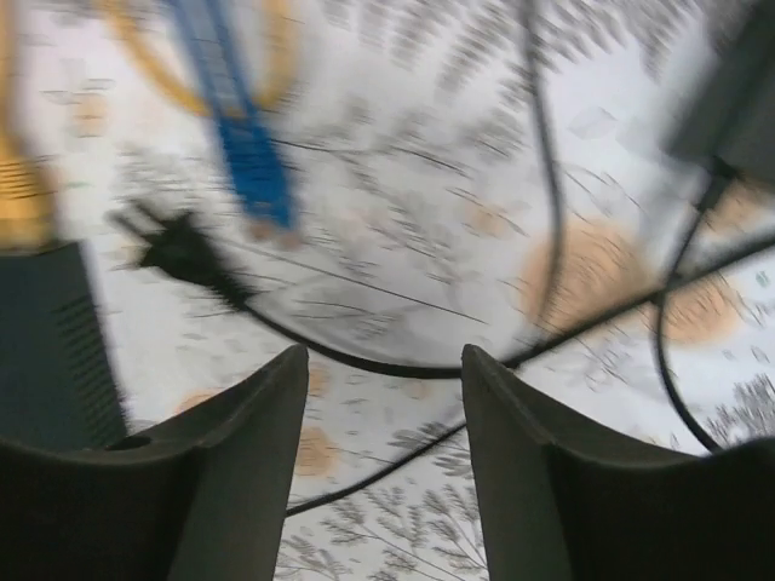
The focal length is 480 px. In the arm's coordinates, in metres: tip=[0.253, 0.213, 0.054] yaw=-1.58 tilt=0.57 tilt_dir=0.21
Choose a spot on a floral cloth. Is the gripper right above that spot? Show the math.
Floral cloth: pixel (405, 127)
Going straight down, the gripper lands at: (400, 309)
Offset right in the picture ≈ 0.002 m
Offset up in the picture ≈ 0.069 m
Picture right, in the arm's axes = (cos(yaw), sin(yaw)) = (cos(-1.58), sin(-1.58)) = (-0.009, -1.000)
Picture up, in the arm's axes = (-sin(yaw), cos(yaw)) = (1.000, -0.009)
Move = offset right * picture right + offset up * picture up = 0.002 * (-0.009, -1.000) + 0.069 * (1.000, -0.009) = (0.069, -0.003) m
New position = tip + move = (0.253, 0.213) + (0.069, -0.003) = (0.322, 0.210) m
Length of the move = sqrt(0.069^2 + (-0.003)^2) = 0.069 m
Lined up (within 0.02 m)? 0.069 >= 0.02, so no
